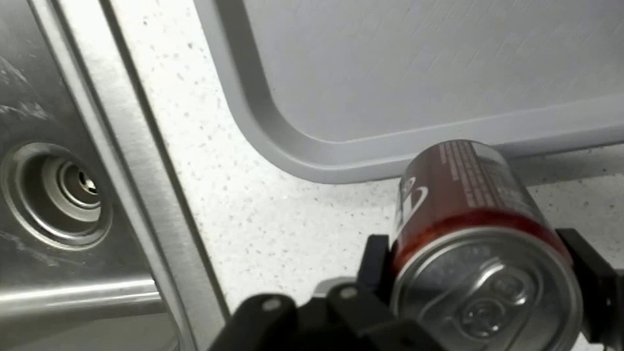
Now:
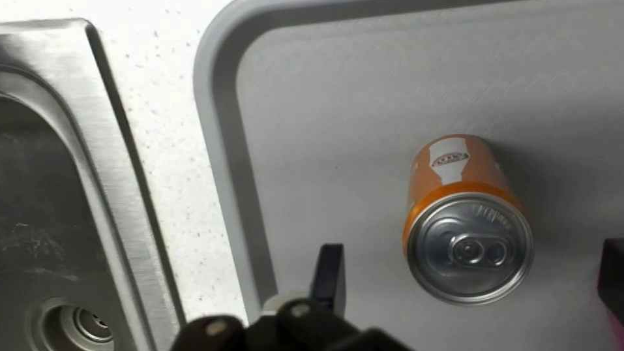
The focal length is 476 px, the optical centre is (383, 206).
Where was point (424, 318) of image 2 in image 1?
[439, 2]
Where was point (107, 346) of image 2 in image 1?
[94, 213]
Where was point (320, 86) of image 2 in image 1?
out of view
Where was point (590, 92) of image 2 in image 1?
out of view
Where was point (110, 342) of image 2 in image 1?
[97, 209]
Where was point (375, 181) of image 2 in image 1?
out of view
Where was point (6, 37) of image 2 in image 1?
out of view
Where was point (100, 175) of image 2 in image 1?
out of view
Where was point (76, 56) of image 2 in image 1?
out of view
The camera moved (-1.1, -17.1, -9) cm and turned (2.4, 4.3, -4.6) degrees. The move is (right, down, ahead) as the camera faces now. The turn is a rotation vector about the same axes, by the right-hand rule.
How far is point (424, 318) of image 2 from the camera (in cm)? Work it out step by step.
Same point in image 1: (439, 2)
Lens distortion: small
Corrected for the turn = (439, 2) rotated by (-2.4, -4.3, 4.6) degrees = (417, 30)
Disparity in y = 30 - 318 = -288 px
Pixels from centre = 30 - 206 = -176 px
Depth = (focal length · move down - pixels from centre · move ahead) / disparity = (476 · (-17.1) - (-176) · (-9)) / (-288) = (-8139.6 - 1584) / (-288) = -9723.6 / (-288) = 33.8 cm
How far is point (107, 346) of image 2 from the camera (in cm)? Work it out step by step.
Same point in image 1: (94, 213)
Lens distortion: small
Corrected for the turn = (94, 213) rotated by (-2.4, -4.3, 4.6) degrees = (42, 208)
Disparity in y = 208 - 346 = -138 px
Pixels from centre = 208 - 206 = 2 px
Depth = (focal length · move down - pixels from centre · move ahead) / disparity = (476 · (-17.1) - 2 · (-9)) / (-138) = (-8139.6 - (-18)) / (-138) = -8121.6 / (-138) = 58.9 cm
